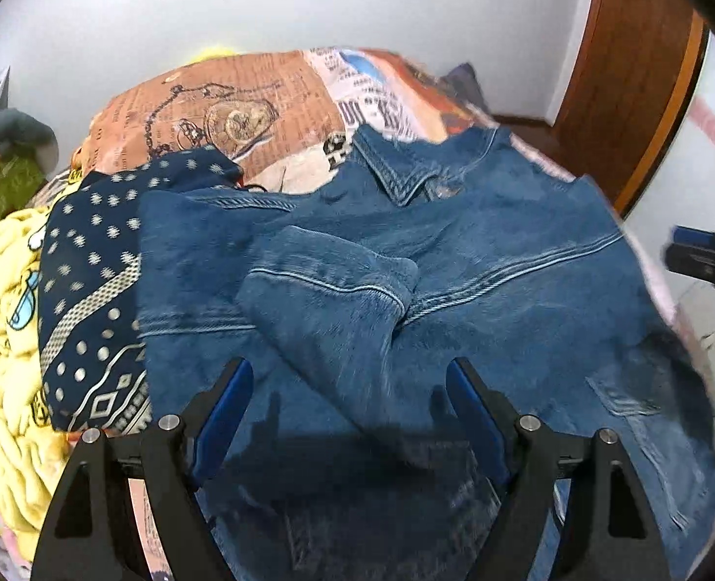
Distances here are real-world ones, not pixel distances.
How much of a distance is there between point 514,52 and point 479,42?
284 mm

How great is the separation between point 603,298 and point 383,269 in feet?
0.631

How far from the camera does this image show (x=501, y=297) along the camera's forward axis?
170 mm

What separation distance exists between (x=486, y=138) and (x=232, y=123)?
0.363 metres

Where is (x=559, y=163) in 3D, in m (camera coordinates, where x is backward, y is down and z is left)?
(-1.429, -0.775, -1.258)

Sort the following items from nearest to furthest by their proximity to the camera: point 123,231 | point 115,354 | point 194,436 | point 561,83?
point 194,436, point 115,354, point 123,231, point 561,83

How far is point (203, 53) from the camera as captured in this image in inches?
31.50

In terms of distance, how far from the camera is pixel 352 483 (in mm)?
134

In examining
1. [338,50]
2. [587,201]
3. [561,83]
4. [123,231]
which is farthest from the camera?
[561,83]

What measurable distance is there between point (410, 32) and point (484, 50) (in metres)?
0.473

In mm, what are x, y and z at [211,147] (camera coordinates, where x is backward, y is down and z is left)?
(-243, -138, 141)

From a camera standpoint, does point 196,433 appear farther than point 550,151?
No

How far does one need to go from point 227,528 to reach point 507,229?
26.9 cm

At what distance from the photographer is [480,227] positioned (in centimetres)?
20.2

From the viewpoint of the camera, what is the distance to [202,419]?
0.237 feet

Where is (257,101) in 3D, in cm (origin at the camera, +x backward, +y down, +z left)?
(-41.4, -31.8, 16.7)

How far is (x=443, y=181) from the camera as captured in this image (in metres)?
0.261

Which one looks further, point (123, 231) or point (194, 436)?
point (123, 231)

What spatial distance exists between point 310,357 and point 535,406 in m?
0.142

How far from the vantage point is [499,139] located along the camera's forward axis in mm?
267

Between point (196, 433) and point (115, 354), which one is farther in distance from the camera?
point (115, 354)

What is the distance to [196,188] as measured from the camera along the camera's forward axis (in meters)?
0.218

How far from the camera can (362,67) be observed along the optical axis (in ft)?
1.400
